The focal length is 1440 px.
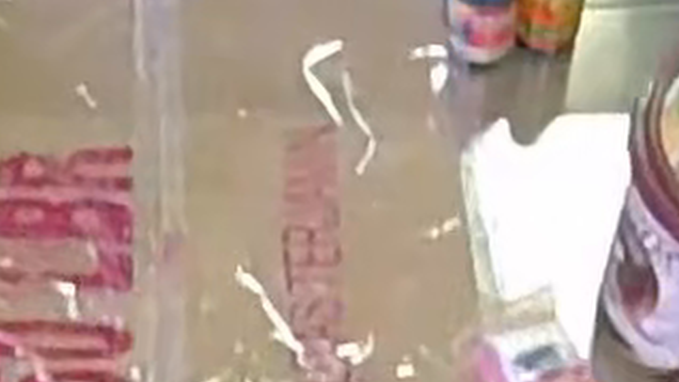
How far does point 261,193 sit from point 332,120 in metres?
0.049

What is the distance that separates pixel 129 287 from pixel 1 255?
6.1cm

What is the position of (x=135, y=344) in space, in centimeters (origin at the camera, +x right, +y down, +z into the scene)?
(-9.1, 6.9, 65.5)

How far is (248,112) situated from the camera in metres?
0.707

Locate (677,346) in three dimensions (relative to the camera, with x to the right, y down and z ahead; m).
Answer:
(0.146, 0.067, 0.618)

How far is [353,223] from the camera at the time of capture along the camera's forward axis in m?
0.678

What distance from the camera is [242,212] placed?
689mm

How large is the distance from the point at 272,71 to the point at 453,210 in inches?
4.51

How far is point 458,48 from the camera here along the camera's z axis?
73.7 cm

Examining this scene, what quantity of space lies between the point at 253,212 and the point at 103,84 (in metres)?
0.104

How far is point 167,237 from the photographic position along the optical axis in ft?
2.254

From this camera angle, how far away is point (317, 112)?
0.703 m

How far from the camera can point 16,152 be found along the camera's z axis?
706 mm

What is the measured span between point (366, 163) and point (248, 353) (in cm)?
10.8

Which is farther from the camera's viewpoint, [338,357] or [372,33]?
[372,33]

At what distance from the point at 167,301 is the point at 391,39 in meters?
0.172

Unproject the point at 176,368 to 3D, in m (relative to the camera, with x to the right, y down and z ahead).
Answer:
(-0.072, 0.079, 0.645)

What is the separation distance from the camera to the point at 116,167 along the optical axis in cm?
70.6

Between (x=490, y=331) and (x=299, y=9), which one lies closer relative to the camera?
(x=490, y=331)

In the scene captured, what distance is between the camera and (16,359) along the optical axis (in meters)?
0.649
